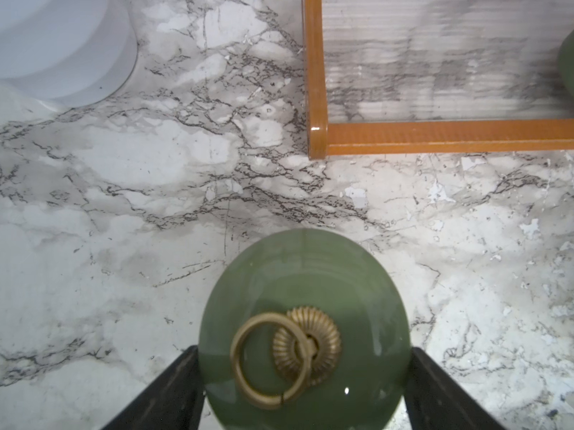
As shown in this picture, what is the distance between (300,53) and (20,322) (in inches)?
10.50

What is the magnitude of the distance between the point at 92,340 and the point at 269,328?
0.159 meters

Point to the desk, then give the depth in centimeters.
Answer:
(102, 260), 17.4 centimeters

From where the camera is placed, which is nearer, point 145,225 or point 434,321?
point 434,321

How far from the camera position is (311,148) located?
0.151m

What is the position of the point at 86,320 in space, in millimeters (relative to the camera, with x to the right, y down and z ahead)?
(-132, 65, 167)

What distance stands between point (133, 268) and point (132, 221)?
3.1cm

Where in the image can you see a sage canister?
(304, 289)

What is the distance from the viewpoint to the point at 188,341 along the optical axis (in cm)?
16.0

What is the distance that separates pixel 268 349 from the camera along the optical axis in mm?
71

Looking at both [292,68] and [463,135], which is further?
[292,68]

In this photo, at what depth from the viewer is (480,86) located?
7.15 inches

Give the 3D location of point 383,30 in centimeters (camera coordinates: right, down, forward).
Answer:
(7.9, -14.1, 19.5)

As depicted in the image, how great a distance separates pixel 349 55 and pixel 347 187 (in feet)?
0.336

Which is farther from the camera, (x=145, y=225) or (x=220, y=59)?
(x=220, y=59)

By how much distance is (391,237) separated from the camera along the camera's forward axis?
6.52 inches

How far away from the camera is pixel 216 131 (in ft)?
0.616

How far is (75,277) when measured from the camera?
17.3 cm

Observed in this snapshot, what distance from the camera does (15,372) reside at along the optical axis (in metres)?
0.163
